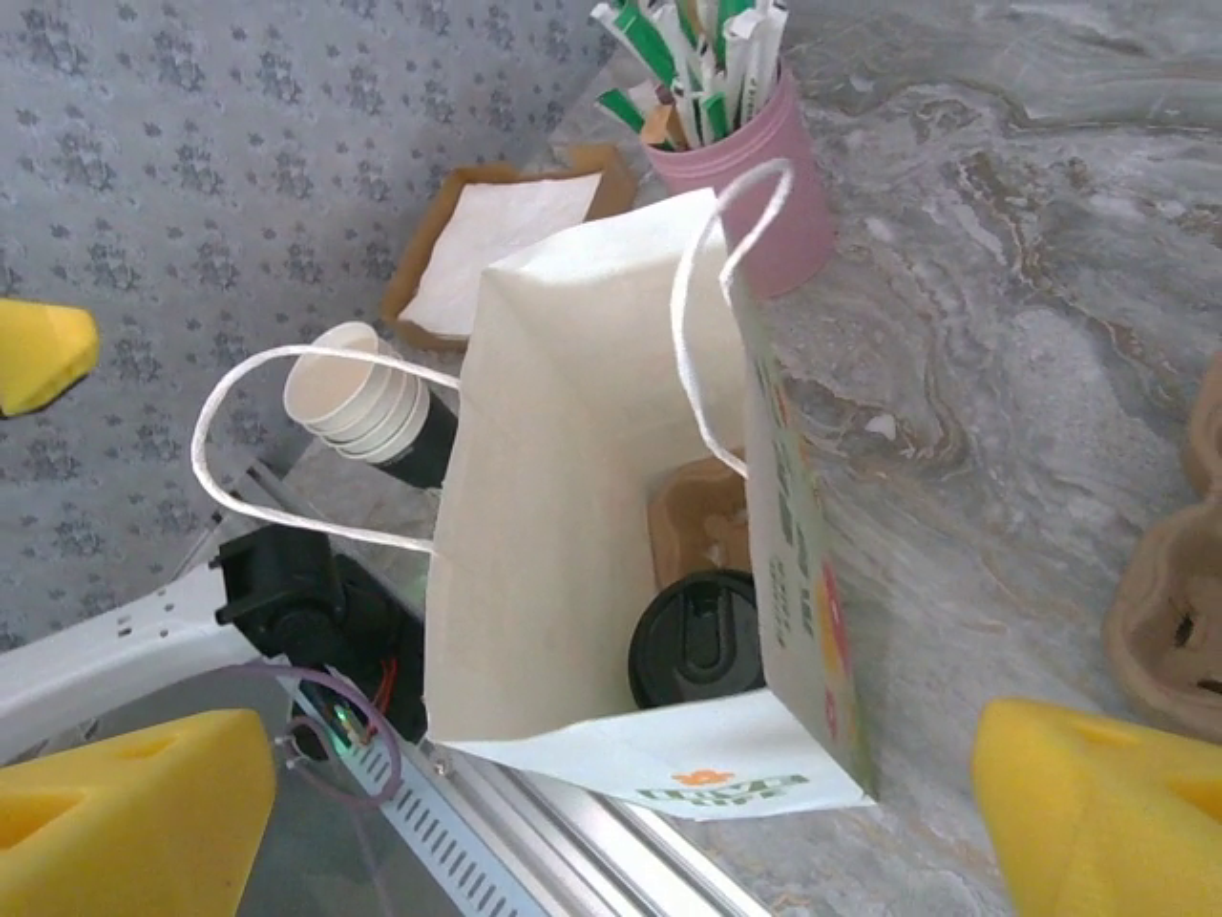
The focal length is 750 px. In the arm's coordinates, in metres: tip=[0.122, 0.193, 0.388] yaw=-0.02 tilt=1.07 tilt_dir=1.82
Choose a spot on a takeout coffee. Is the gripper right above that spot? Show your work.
Takeout coffee: pixel (697, 642)
Where the gripper would land: (945, 877)
Gap right in the image: about -0.075 m
Gap up in the image: about 0.096 m
Image right, in the arm's axes = (cos(yaw), sin(yaw)) = (cos(-0.02), sin(-0.02)) = (1.000, -0.020)
Image up, in the arm's axes = (-sin(yaw), cos(yaw)) = (0.020, 1.000)
Move = gap right * image right + gap up * image up = -0.075 * (1.000, -0.020) + 0.096 * (0.020, 1.000) = (-0.073, 0.098) m
Goal = tip + move = (0.122, 0.193) + (-0.073, 0.098) = (0.049, 0.291) m
Distance to move = sqrt((-0.073)^2 + 0.098^2) = 0.122 m
Lined up (within 0.02 m)? 0.122 >= 0.02, so no
